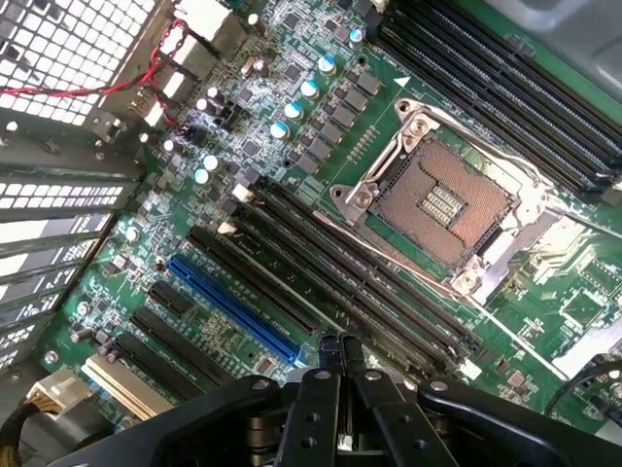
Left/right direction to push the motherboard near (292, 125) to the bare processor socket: right.
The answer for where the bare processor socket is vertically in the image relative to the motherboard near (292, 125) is down.
